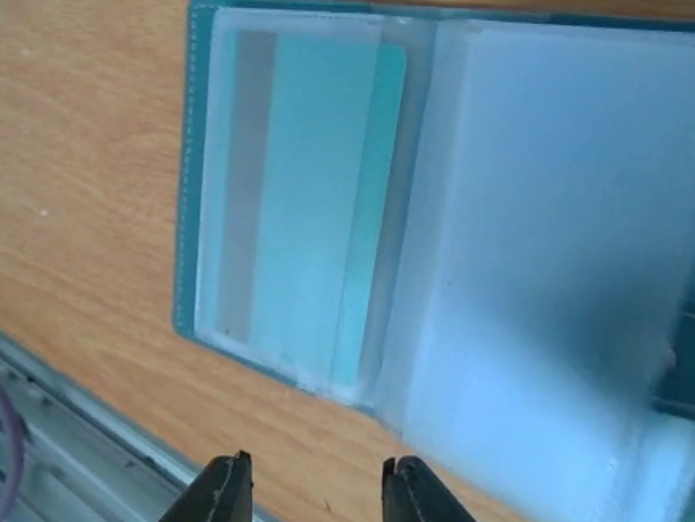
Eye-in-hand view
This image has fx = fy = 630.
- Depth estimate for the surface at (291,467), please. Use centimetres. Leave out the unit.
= 19.1
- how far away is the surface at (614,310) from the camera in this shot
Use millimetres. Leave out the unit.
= 112
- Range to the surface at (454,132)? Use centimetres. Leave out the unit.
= 13.0
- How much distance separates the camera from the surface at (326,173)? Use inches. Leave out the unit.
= 6.0
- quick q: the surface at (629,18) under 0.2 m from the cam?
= yep
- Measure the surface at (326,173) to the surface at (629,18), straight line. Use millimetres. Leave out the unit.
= 71
